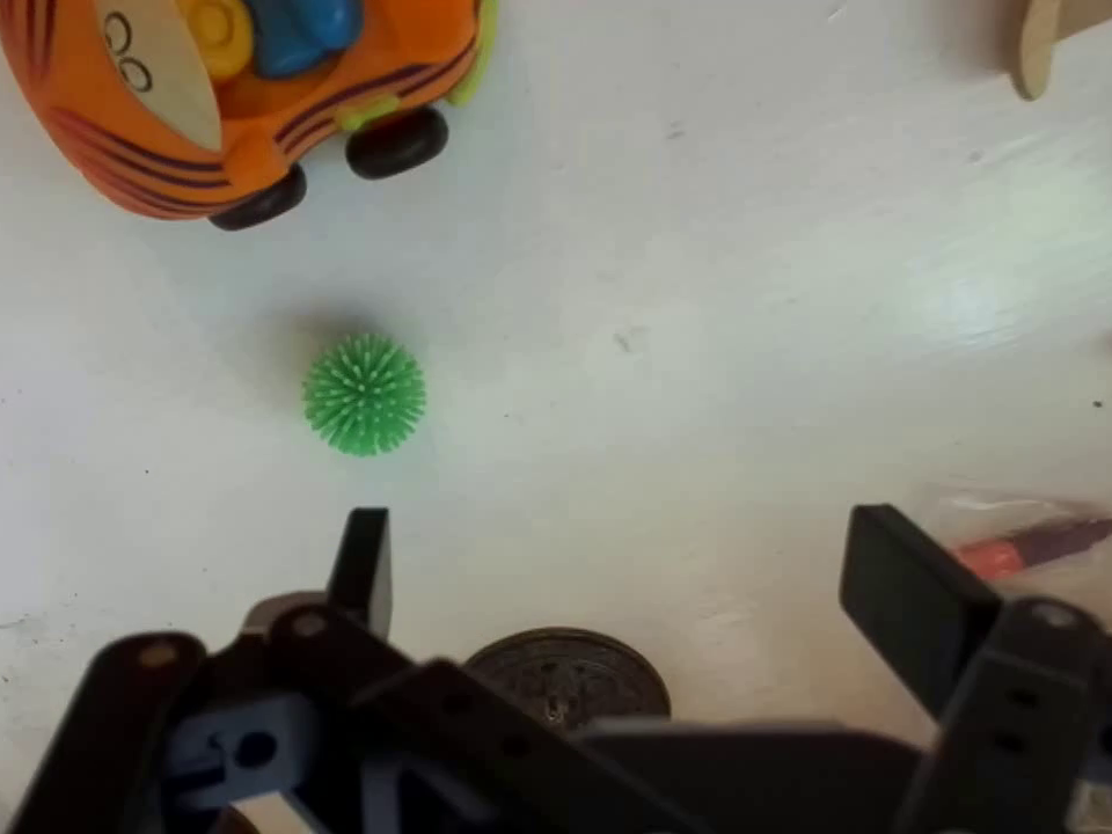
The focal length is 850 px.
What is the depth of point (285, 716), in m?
0.11
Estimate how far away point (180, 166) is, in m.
0.20
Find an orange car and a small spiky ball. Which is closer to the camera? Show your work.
Orange car: at (187, 123), depth ≈ 19.0 cm
Small spiky ball: at (361, 386), depth ≈ 25.6 cm
Comparison: 19.0 < 25.6
Closer: orange car
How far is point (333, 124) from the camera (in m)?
0.20
